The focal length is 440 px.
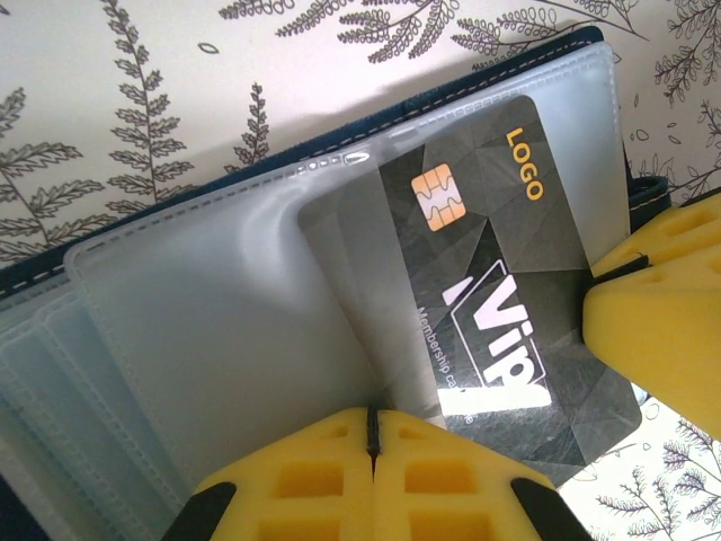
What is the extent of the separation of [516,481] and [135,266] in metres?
0.066

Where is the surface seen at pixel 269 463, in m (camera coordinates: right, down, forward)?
(-0.015, 0.030, 0.069)

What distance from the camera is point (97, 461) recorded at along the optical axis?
7.0cm

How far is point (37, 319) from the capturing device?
0.209 feet

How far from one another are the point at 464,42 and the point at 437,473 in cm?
8.9

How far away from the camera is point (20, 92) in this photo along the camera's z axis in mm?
69

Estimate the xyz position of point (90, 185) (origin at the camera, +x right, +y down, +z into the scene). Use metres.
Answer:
(-0.046, -0.015, 0.074)

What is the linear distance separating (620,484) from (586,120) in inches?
4.49

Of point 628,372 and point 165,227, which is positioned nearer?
point 165,227

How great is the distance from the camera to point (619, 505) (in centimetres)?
14.0

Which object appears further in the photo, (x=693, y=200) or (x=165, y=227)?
(x=693, y=200)

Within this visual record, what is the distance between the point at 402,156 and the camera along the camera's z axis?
8.1cm

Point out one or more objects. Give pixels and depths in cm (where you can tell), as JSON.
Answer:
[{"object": "clear pocket", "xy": [214, 327]}, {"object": "black card", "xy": [484, 282], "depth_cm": 9.0}]

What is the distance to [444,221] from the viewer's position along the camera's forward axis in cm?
8.5

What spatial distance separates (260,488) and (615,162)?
0.338 ft

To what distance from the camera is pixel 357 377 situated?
87mm

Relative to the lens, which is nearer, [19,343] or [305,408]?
[19,343]

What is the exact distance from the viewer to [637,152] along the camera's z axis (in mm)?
123
